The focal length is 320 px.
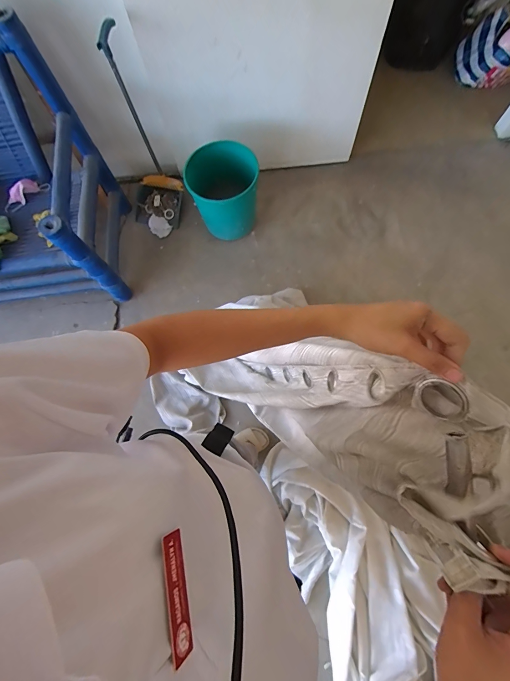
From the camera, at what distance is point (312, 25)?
131.2cm

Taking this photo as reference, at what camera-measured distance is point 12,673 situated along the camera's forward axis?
11.0 centimetres

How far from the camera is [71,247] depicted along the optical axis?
49.29 inches

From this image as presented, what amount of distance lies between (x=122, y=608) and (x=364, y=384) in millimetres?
418

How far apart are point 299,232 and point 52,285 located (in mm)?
1279

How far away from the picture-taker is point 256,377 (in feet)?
3.643

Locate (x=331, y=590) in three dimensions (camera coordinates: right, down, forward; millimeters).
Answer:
(293, 960, 1230)

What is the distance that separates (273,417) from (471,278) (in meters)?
1.268

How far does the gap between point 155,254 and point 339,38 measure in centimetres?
127.9

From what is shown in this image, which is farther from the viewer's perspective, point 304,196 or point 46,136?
point 304,196

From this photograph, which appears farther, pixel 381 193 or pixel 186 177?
pixel 381 193

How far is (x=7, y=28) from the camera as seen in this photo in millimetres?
1029

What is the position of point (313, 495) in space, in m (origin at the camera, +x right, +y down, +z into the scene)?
(0.238, 0.626, 1.292)

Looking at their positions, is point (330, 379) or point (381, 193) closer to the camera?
point (330, 379)

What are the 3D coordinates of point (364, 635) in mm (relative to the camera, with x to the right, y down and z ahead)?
(410, 1108, 1201)

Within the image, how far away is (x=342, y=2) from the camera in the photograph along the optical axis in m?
1.246

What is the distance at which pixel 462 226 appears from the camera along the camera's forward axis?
1688mm

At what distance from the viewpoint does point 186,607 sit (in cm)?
20.5

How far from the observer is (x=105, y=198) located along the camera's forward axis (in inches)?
65.82

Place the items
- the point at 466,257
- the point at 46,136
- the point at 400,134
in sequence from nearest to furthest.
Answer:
the point at 46,136 → the point at 466,257 → the point at 400,134

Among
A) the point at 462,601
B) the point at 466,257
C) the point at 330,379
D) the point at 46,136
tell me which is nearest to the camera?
the point at 462,601

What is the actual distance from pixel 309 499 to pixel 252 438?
338 mm

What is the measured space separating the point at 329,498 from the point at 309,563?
0.262 meters
